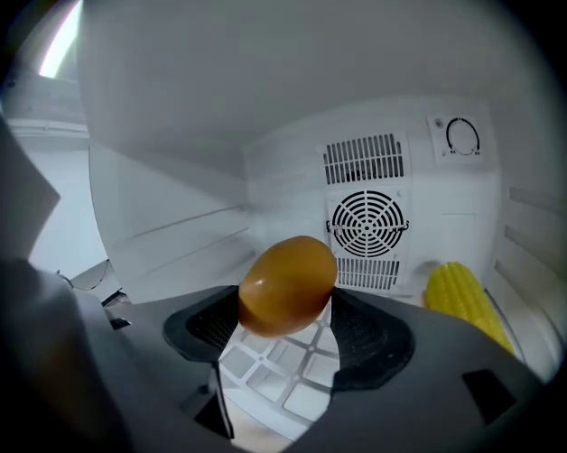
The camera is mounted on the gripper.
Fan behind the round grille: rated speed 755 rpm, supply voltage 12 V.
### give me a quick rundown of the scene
A gripper is holding a shiny orange-brown oval object inside a white compartment that looks like a fridge interior. The back wall has slotted vents, a round grille and a small dial, and a yellow corn cob sits on the right. A white grid-like rack is visible below the held object.

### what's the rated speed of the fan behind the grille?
755 rpm

### Would you say the orange-brown oval fruit @ (x=287, y=285) lies more than 4cm from where the camera is?
Yep.

### Please report the distance between the lens and the spot at (x=341, y=123). Use a full sentence.
Looking through the camera, the spot at (x=341, y=123) is about 11.5cm away.

### Between the spot at (x=359, y=142) and the orange-brown oval fruit @ (x=287, y=285), how far is it? Use a full sentence.
In the real scene, the orange-brown oval fruit @ (x=287, y=285) and the spot at (x=359, y=142) are separated by 14.8cm, point to point.

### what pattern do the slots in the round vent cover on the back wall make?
concentric rings with radial spokes

### How far back from the spot at (x=359, y=142) is the spot at (x=225, y=277) along the optical axis? Use a full sentence.
In this image, the spot at (x=225, y=277) is behind the spot at (x=359, y=142) by roughly 7.0cm.

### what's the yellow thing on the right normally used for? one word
eating

